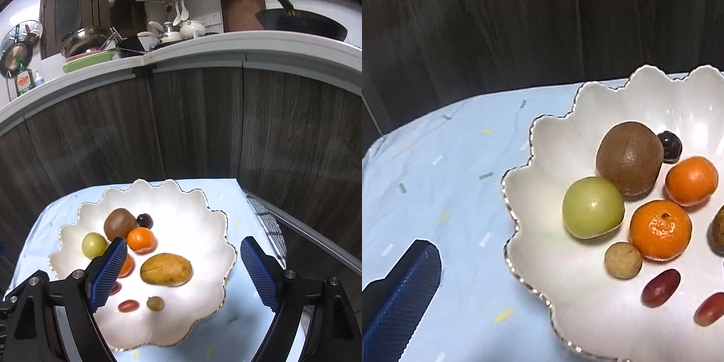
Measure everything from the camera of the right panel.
Prompt: Is the small brown fruit located at 624,259's width under 10 mm? Yes or no?
Response: No.

Prompt: Hey, how wide's the green fruit located at 592,208, in millimetres? Number only.
Response: 46

Prompt: Work out how far the dark grape located at 668,145 is from the camera's viewpoint. (Unit: millimetres) Number only.
Response: 312

Prompt: Tell me how far into the scene the pale blue tablecloth located at 438,190 sits, measured from the camera. (Unit: millimetres) Number only.
Response: 321

